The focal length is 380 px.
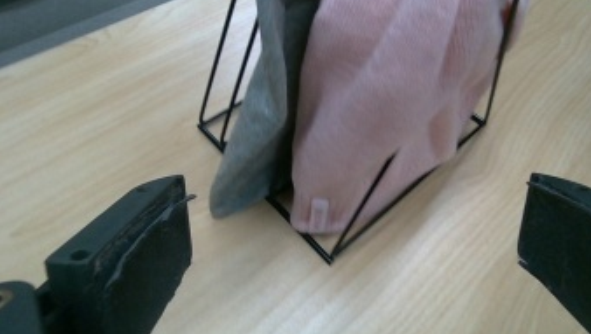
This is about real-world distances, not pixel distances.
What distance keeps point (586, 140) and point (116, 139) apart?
0.400m

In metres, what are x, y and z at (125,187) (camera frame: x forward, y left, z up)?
(0.288, 0.127, -0.016)

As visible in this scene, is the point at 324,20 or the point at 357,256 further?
the point at 357,256

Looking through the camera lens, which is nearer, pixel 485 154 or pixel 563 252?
pixel 563 252

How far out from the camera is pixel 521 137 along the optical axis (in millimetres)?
318

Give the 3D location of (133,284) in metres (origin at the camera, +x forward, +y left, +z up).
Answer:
(0.071, 0.030, -0.022)

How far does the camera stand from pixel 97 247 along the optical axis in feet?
0.209

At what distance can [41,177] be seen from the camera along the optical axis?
0.963ft

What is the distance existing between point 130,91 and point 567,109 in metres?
0.401

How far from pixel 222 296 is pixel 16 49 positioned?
1.465m

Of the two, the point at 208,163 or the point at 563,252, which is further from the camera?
the point at 208,163

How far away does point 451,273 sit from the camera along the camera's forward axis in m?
0.248

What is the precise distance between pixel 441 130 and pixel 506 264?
0.352ft

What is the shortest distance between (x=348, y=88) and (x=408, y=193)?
13.8 cm

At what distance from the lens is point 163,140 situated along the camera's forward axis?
31.5 centimetres

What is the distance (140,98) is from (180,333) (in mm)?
208

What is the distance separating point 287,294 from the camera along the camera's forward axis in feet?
0.792

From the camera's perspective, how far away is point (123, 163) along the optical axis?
0.988 ft

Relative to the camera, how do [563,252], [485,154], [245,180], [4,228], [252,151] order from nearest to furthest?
[563,252], [252,151], [245,180], [4,228], [485,154]

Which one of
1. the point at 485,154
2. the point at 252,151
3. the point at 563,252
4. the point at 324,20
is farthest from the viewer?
the point at 485,154

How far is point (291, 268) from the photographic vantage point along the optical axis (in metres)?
0.251

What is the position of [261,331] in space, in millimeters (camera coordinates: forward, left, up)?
(229, 20, -99)

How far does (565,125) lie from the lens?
1.071 ft
